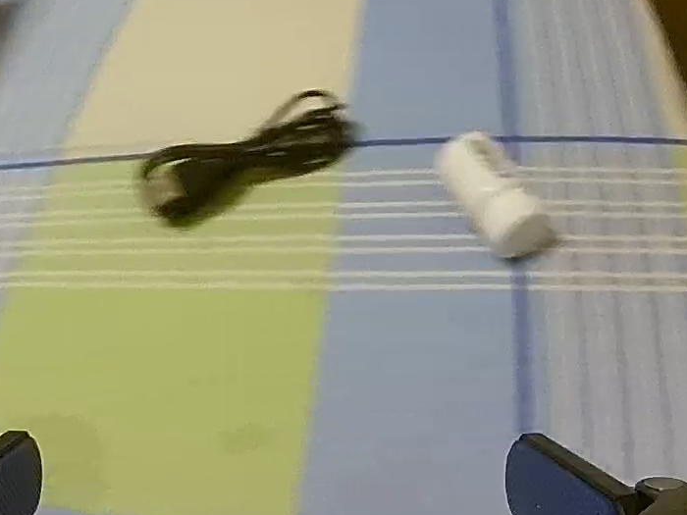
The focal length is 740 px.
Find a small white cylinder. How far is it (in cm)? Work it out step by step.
Location: (474, 167)
Endpoints: (455, 138), (532, 252)
Size in pixels = √((532 - 455)² + (252 - 138)²) = 138 px
Physical size ≈ 5.4 cm
Depth = focal length · physical size / size in pixels = 740 · 5.4 / 138 = 29.0 cm
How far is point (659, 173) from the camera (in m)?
0.286
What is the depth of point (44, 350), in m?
0.304
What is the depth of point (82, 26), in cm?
43.7
